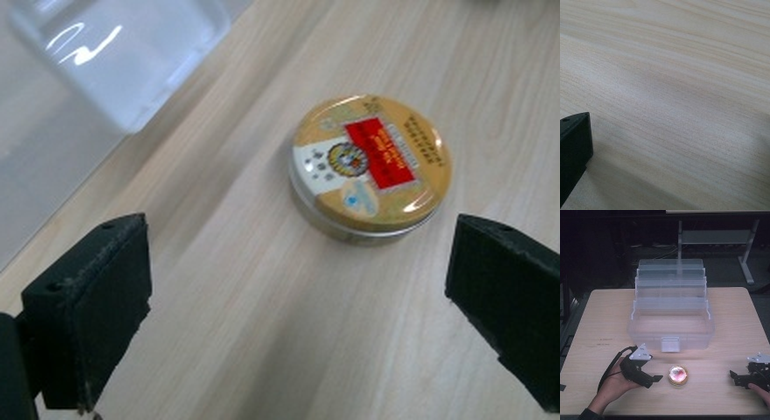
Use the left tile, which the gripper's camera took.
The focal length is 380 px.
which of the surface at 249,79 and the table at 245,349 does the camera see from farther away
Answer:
It's the surface at 249,79.
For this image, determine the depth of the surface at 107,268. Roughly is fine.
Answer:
The camera is 72 millimetres from the surface at 107,268.
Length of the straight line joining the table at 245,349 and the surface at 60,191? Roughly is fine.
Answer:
Roughly 112 millimetres in a straight line.
